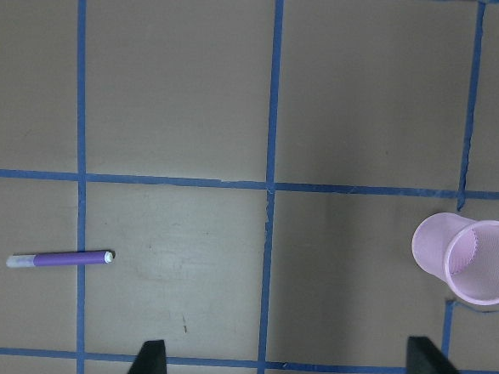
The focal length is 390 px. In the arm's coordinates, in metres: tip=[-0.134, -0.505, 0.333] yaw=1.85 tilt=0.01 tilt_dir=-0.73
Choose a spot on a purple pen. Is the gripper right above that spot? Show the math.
Purple pen: pixel (94, 257)
Spot straight below the gripper: (266, 219)
Error right in the picture ~ -0.217 m
Error up in the picture ~ -0.044 m
Picture right, in the arm's axes = (cos(yaw), sin(yaw)) = (cos(1.85), sin(1.85)) = (-0.276, 0.961)
Picture up, in the arm's axes = (-sin(yaw), cos(yaw)) = (-0.961, -0.276)
Move = error right * picture right + error up * picture up = -0.217 * (-0.276, 0.961) + (-0.044) * (-0.961, -0.276) = (0.102, -0.196) m
New position = tip + move = (-0.134, -0.505) + (0.102, -0.196) = (-0.032, -0.701) m
Length of the move = sqrt(0.102**2 + (-0.196)**2) = 0.221 m
Lined up (within 0.02 m)? 0.221 >= 0.02, so no
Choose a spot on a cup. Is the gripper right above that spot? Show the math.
Cup: pixel (474, 255)
Spot straight below the gripper: (266, 219)
Error right in the picture ~ 0.264 m
Error up in the picture ~ -0.048 m
Picture right, in the arm's axes = (cos(yaw), sin(yaw)) = (cos(1.85), sin(1.85)) = (-0.276, 0.961)
Picture up, in the arm's axes = (-sin(yaw), cos(yaw)) = (-0.961, -0.276)
Move = error right * picture right + error up * picture up = 0.264 * (-0.276, 0.961) + (-0.048) * (-0.961, -0.276) = (-0.027, 0.267) m
New position = tip + move = (-0.134, -0.505) + (-0.027, 0.267) = (-0.161, -0.238) m
Length of the move = sqrt((-0.027)**2 + 0.267**2) = 0.268 m
Lined up (within 0.02 m)? 0.268 >= 0.02, so no
